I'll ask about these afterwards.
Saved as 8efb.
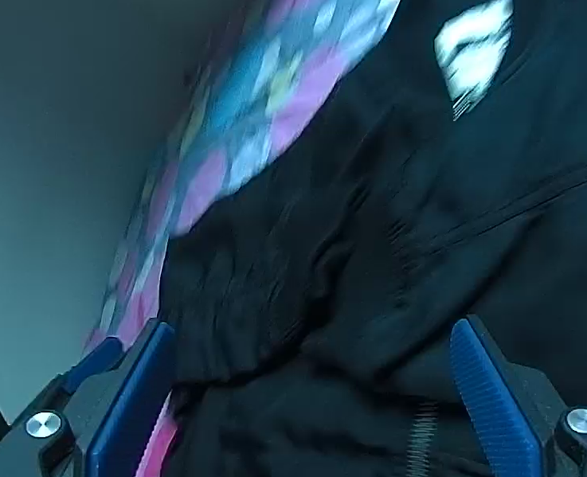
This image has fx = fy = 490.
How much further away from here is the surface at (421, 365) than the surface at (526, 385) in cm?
The surface at (421, 365) is farther by 12.1 cm.

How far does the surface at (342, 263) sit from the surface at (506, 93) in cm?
Somewhere around 13.7 cm.

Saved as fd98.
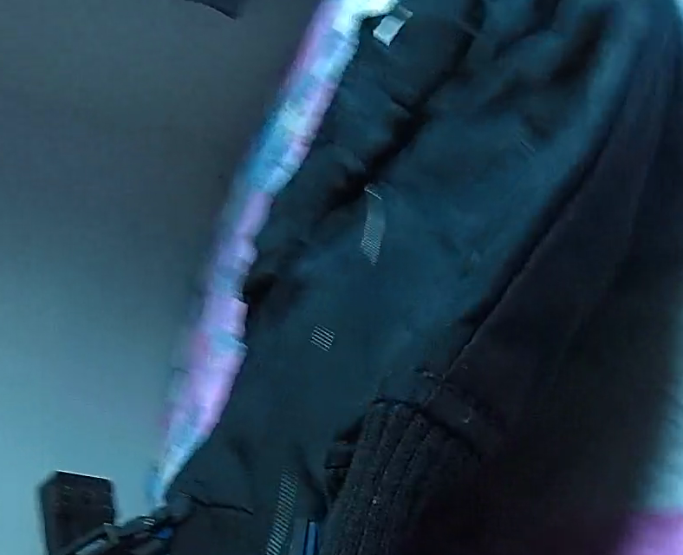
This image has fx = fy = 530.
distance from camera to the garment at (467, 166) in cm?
Roughly 23.9 cm from the viewpoint.

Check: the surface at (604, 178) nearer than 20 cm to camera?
Yes

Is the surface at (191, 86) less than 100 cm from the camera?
No

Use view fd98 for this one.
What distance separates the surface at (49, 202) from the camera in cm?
129.3 cm.

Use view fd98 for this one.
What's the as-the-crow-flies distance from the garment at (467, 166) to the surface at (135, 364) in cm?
That's roughly 120.5 cm.

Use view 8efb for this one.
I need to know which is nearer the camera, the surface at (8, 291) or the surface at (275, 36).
It's the surface at (275, 36).

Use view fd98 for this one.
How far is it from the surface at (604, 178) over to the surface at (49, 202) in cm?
Straight line: 146.7 cm.

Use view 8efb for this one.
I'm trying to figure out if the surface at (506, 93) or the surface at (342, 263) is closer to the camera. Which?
The surface at (506, 93) is closest.

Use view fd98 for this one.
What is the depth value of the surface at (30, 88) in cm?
The depth is 131.7 cm.

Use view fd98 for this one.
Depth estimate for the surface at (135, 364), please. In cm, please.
It's 126.4 cm away.

